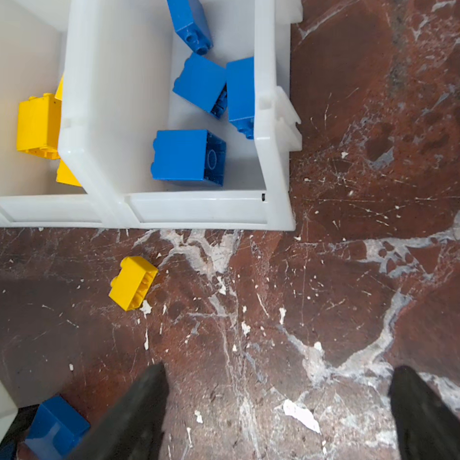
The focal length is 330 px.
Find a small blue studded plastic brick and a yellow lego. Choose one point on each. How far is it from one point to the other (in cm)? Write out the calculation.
Small blue studded plastic brick: pixel (199, 84), depth ≈ 24.0 cm
Yellow lego: pixel (131, 283), depth ≈ 24.3 cm
Difference in the image plane ≈ 14.5 cm
Depth difference = 24.3 − 24.0 = 0.3 cm
Distance = √(difference in the image plane² + depth difference²) = √(14.5² + 0.3²) = 14.5 cm
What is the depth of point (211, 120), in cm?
25.4
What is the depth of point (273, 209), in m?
0.190
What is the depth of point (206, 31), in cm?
25.1
